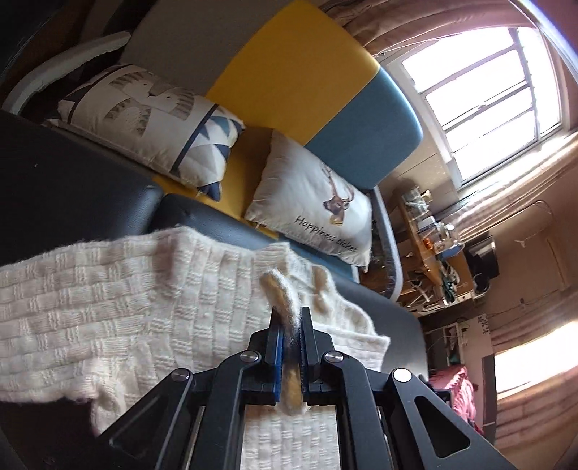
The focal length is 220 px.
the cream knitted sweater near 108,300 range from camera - 14.1cm
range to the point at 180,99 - 41.0cm
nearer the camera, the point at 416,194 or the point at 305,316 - The point at 305,316
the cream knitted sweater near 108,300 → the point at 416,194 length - 140.9cm
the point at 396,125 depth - 66.6cm
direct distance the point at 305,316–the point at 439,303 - 186.2cm
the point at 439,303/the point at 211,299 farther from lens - The point at 439,303
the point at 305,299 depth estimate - 31.0cm
